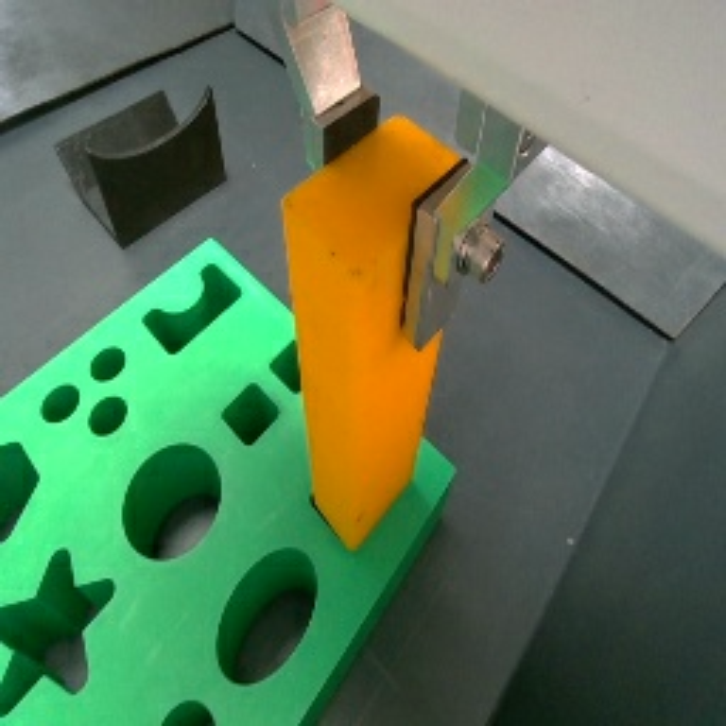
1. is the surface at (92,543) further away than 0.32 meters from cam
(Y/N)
N
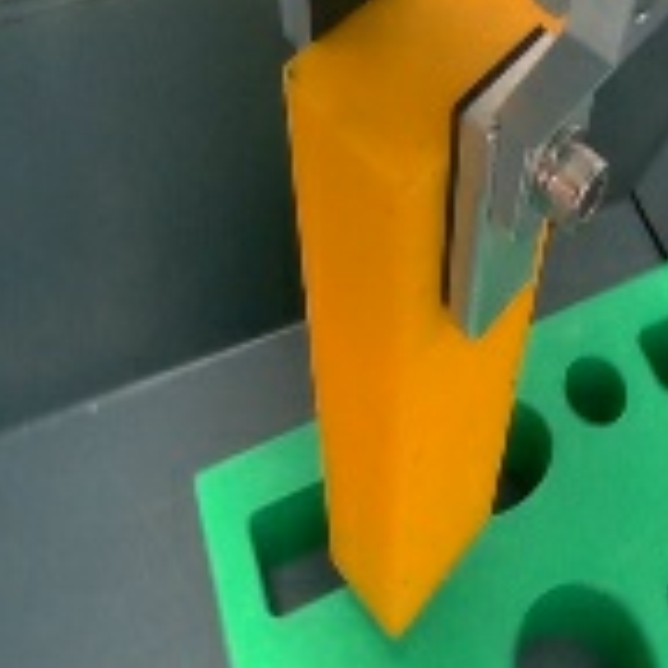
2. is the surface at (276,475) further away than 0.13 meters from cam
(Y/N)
Y
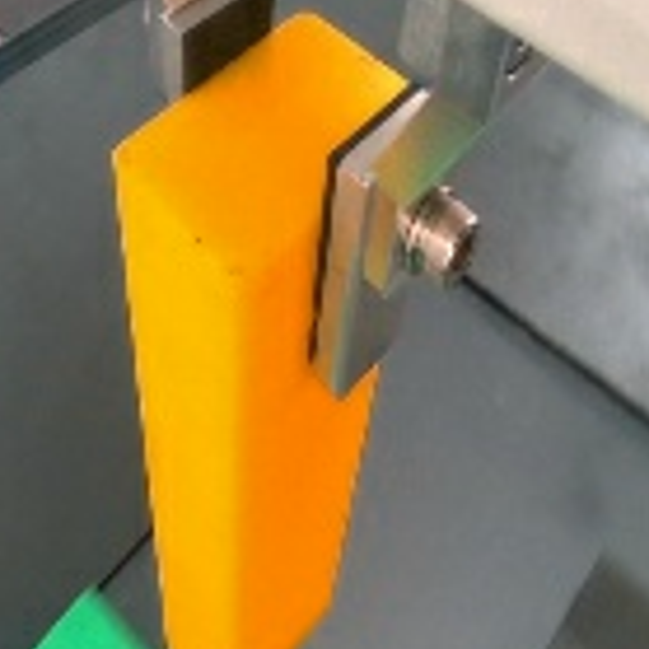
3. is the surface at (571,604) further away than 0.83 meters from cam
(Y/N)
N
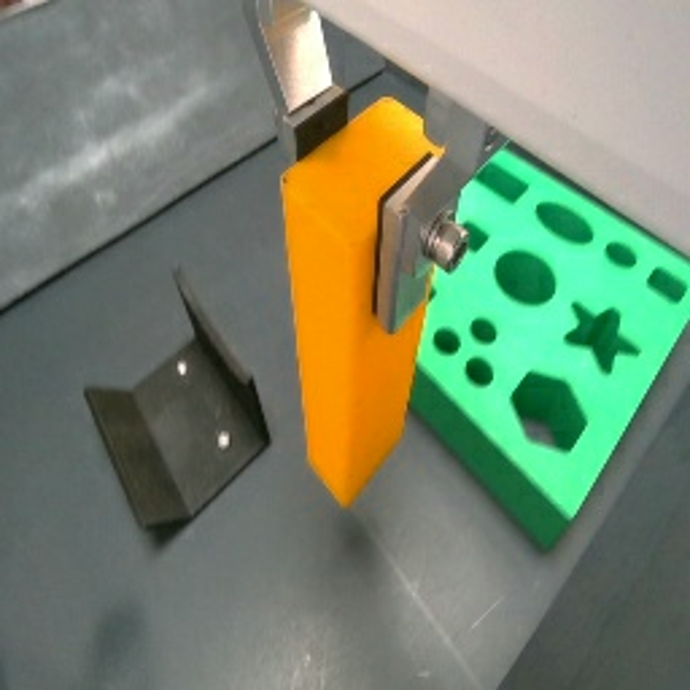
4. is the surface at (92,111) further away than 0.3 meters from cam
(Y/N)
Y
